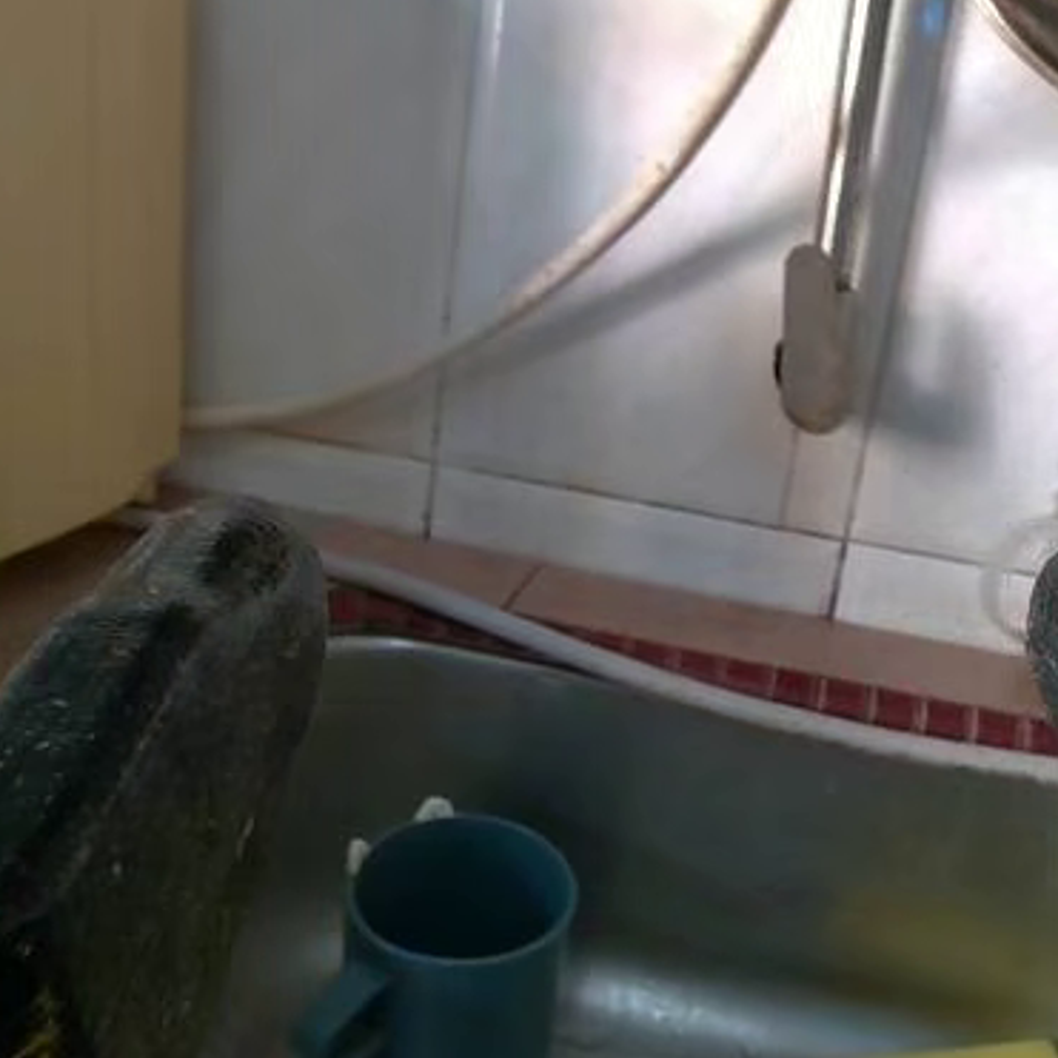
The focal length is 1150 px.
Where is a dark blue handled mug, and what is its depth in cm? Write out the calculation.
Position in the image: (440, 973)
Edge pixels: (342, 959), (558, 999)
Size in the image = √((558 - 342)² + (999 - 959)²) = 220 px
Physical size ≈ 7.6 cm
Depth = focal length × physical size / size in the image = 1150 × 7.6 / 220 = 39.7 cm
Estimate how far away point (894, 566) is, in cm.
50.8
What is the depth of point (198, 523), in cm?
9.2
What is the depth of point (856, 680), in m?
0.459
